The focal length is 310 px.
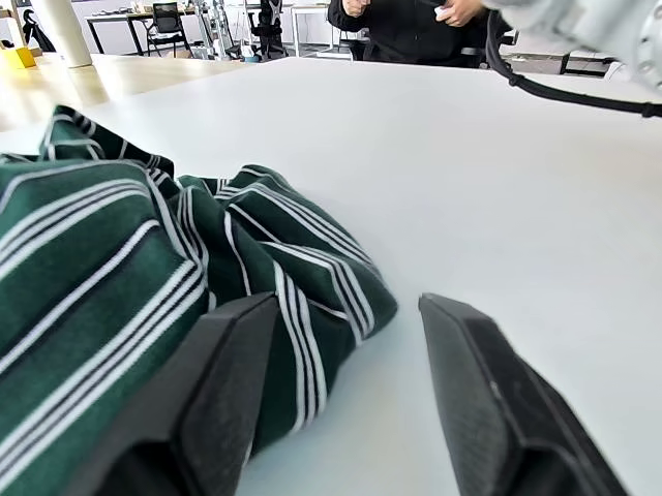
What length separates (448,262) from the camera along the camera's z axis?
0.607 feet

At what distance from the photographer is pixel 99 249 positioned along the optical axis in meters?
0.097

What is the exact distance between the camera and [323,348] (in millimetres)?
116

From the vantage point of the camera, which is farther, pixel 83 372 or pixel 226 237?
pixel 226 237

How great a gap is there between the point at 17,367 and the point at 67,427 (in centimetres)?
2.2

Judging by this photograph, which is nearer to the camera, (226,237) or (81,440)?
(81,440)

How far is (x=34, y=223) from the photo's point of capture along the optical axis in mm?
89

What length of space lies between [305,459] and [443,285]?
109mm

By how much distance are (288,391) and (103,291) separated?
65 millimetres

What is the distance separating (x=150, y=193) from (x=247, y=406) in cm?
8.4

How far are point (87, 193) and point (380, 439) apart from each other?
0.127 meters

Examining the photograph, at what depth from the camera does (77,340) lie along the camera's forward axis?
0.296ft

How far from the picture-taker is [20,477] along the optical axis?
0.248ft

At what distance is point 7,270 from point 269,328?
73 millimetres

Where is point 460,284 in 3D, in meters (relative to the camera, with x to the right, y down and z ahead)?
(0.067, 0.008, 0.172)

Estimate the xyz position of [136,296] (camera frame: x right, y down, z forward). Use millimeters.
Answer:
(-62, 8, 97)

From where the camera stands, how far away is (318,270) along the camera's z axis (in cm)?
12.9

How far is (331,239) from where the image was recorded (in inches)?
6.45

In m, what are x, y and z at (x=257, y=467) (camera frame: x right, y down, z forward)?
(-0.027, 0.066, 0.106)

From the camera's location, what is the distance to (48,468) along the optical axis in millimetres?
77
